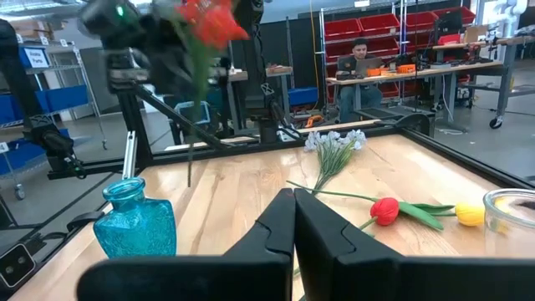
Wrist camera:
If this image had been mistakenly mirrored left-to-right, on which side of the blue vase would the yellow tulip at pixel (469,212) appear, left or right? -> left
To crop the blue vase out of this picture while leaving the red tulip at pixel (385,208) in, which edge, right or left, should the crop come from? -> left
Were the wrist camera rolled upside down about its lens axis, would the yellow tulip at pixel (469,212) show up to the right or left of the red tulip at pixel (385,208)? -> left
